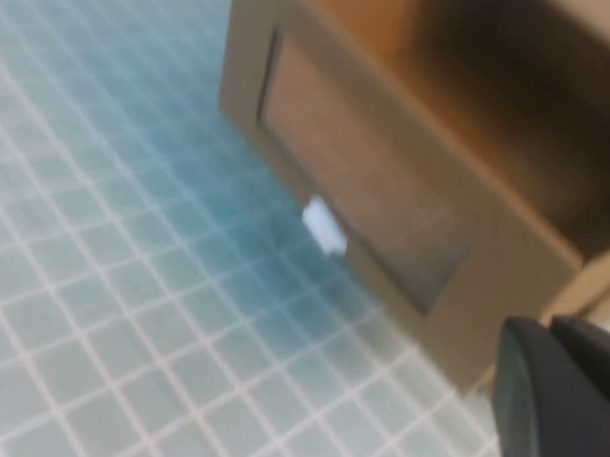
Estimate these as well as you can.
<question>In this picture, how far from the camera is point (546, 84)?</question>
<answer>56.9 centimetres</answer>
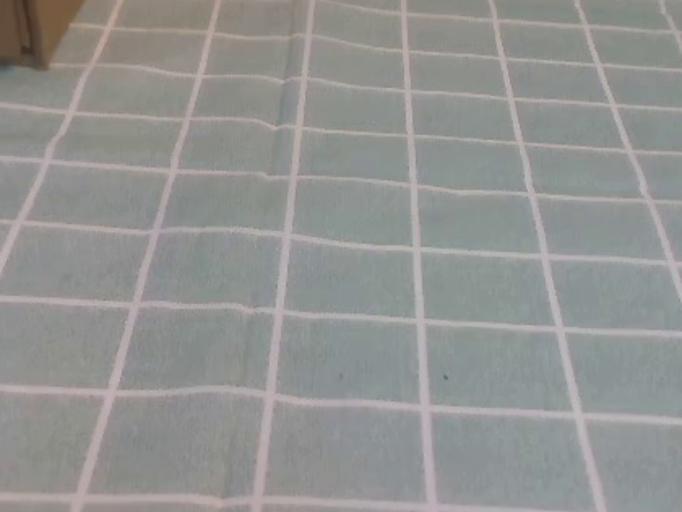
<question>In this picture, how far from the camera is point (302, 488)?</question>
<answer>26.9 centimetres</answer>
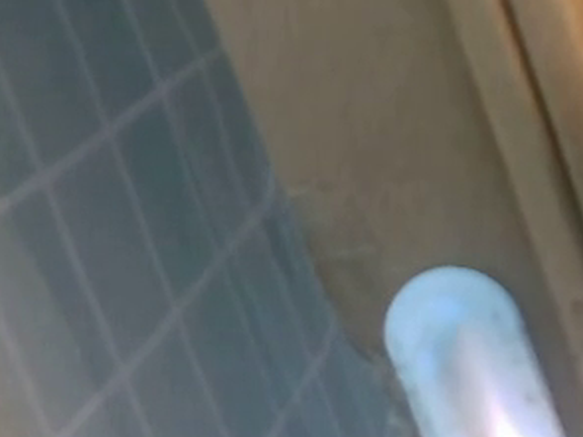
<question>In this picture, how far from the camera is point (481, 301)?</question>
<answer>12.8 centimetres</answer>
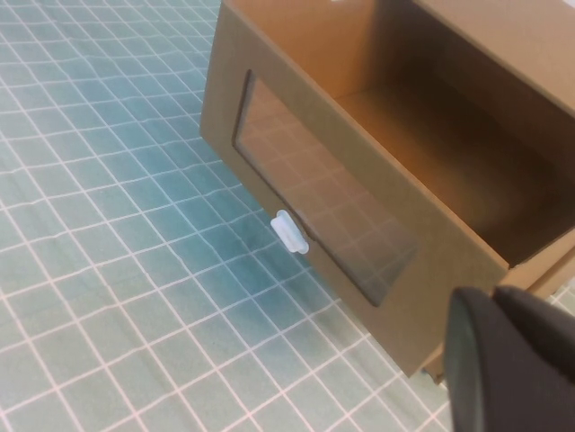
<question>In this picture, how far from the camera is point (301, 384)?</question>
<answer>48.4 centimetres</answer>
